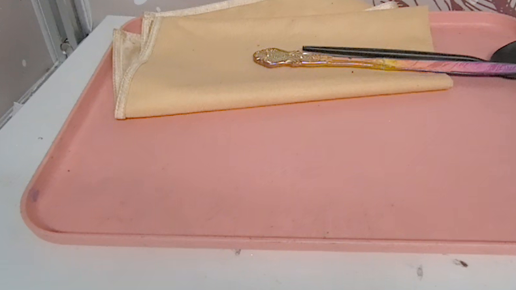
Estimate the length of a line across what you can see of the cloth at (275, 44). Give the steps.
True size ~ 27.6 cm
Opposite edges: (113, 59), (430, 30)
Size in the image = sqrt((430 - 113)**2 + (59 - 30)**2) = 318 px
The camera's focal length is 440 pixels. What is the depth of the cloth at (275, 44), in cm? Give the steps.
Distance from the camera = focal length * true size / size in the image = 440 * 27.6 / 318 = 38.2 cm
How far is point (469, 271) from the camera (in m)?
0.233
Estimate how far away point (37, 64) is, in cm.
47.4
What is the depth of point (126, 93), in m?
0.328
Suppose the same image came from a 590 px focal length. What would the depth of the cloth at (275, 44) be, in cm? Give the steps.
Distance from the camera = focal length * true size / size in the image = 590 * 27.6 / 318 = 51.2 cm
